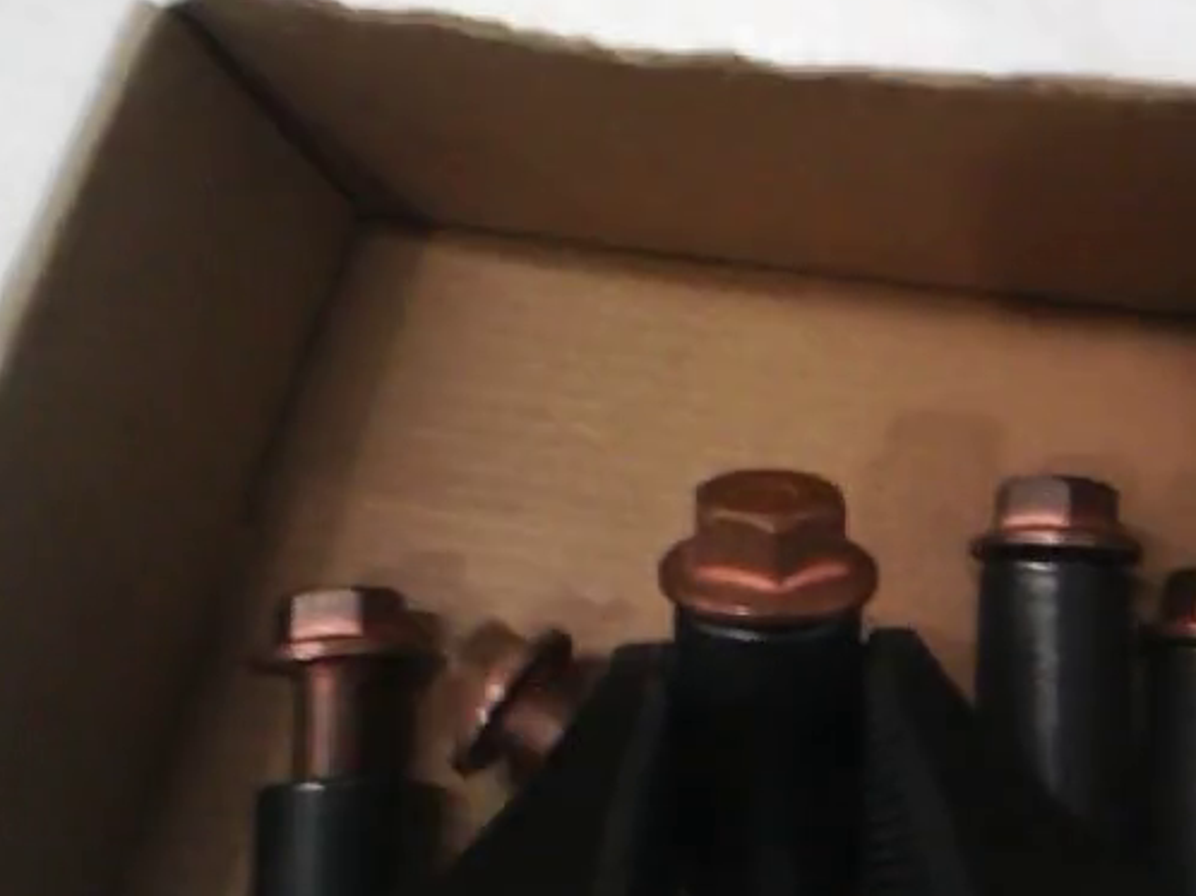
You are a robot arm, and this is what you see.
Operator: Distance between the black sleeve seen at (769, 772) and the copper bolt seen at (769, 546) please
Give it in inches.
Robot: 0.8 in.
Operator: Can you estimate how wide the copper bolt actually is in inches?
Robot: 0.7 in.
Operator: What depth would a depth sensor at the camera report for the black sleeve in inches?
Robot: 3.9 in.
Operator: From this vantage point, how far off is the copper bolt in inches?
Robot: 3.8 in.
